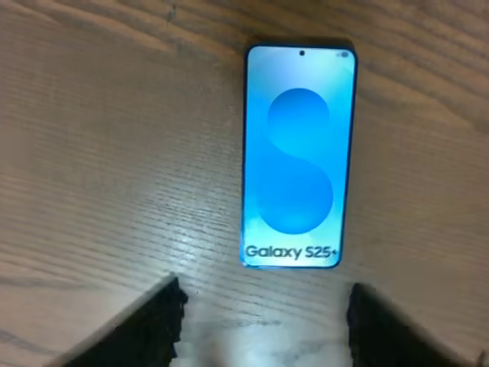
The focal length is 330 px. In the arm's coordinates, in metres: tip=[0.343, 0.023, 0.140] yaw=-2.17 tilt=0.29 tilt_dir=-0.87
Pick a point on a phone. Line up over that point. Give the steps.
Phone: pixel (299, 153)
Spot straight below the gripper: (247, 195)
Error right in the picture ≈ 0.035 m
Error up in the picture ≈ 0.030 m
Picture right, in the arm's axes = (cos(yaw), sin(yaw)) = (cos(-2.17), sin(-2.17)) = (-0.564, -0.826)
Picture up, in the arm's axes = (-sin(yaw), cos(yaw)) = (0.826, -0.564)
Move = error right · picture right + error up · picture up = 0.035 · (-0.564, -0.826) + 0.030 · (0.826, -0.564) = (0.005, -0.046) m
New position = tip + move = (0.343, 0.023) + (0.005, -0.046) = (0.348, -0.023) m
Distance to move = √(0.005² + (-0.046)²) = 0.046 m
Lined up already (within 0.02 m)? 0.046 ≥ 0.02, so no
